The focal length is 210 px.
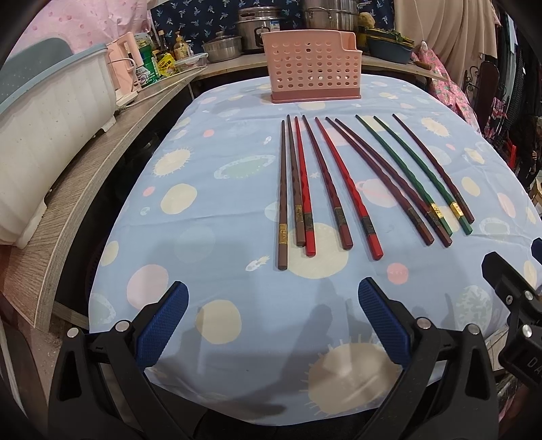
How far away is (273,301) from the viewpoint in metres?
0.14

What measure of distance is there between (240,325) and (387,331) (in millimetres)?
98

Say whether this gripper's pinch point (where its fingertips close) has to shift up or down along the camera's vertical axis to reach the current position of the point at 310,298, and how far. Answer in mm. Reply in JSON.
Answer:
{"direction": "down", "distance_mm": 21}

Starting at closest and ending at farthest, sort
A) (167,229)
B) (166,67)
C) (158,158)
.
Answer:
(167,229) → (158,158) → (166,67)

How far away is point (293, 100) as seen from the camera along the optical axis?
35.0 cm

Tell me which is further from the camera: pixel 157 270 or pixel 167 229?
pixel 167 229

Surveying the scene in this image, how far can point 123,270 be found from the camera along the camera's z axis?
171 millimetres

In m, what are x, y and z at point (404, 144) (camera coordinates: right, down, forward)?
(0.181, -0.102, 0.229)

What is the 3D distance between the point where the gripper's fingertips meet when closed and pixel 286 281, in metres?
0.03

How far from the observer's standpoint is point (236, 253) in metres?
0.17

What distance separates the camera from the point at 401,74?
2.026ft

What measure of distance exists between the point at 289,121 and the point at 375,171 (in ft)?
0.52

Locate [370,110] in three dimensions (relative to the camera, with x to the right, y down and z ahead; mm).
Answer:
(176, -195, 305)

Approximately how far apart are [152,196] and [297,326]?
0.23 m

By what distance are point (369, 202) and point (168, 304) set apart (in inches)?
7.17

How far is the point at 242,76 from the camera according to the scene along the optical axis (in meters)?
0.61

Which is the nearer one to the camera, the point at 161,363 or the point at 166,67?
the point at 161,363

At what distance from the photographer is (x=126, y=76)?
44.0 centimetres

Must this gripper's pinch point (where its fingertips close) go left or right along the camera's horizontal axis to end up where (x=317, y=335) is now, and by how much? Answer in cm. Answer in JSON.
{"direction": "right", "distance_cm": 3.1}

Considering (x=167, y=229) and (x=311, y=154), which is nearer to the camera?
(x=167, y=229)

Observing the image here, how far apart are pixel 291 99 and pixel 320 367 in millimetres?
407

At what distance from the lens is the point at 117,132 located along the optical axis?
26.6 cm

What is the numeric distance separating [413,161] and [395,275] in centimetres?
16.2

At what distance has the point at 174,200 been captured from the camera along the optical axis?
22.2 cm

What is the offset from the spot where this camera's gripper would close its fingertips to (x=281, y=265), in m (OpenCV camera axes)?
(0.008, 0.001, 0.025)

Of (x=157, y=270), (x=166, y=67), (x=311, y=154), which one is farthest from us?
(x=166, y=67)

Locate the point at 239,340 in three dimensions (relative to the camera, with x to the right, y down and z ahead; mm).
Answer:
(-22, 84, 125)
